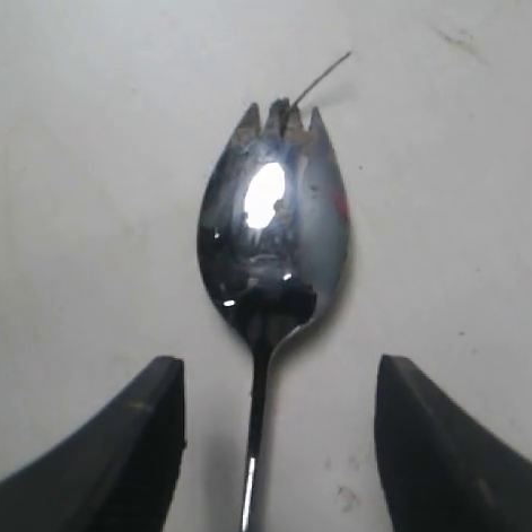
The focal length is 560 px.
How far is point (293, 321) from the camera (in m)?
0.14
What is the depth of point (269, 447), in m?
0.15
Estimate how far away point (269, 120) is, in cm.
14.8
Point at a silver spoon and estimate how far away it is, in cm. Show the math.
Location: (269, 242)
Edges: (209, 297), (334, 297)
Apparent span = 334 − 209 = 125 px
True span ≈ 3.2 cm
Distance from the camera = focal length × true span ÷ apparent span = 560 × 3.2 ÷ 125 = 14.3 cm
